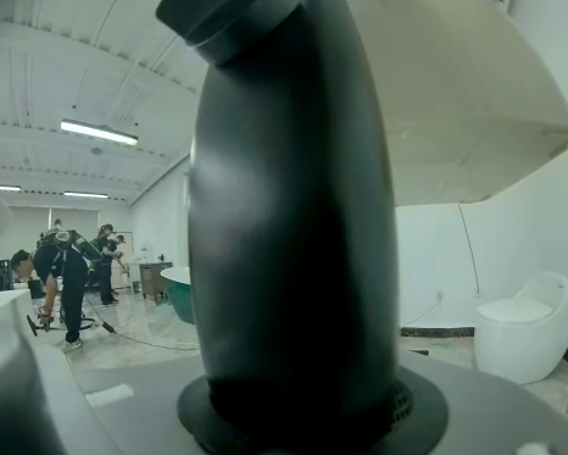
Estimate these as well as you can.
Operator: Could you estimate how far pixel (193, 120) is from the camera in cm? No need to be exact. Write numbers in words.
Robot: Two hundred fifty-six centimetres
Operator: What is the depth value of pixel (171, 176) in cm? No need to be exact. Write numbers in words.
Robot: Three hundred sixty-six centimetres
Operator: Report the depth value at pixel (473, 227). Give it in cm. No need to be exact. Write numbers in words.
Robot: Ninety-six centimetres
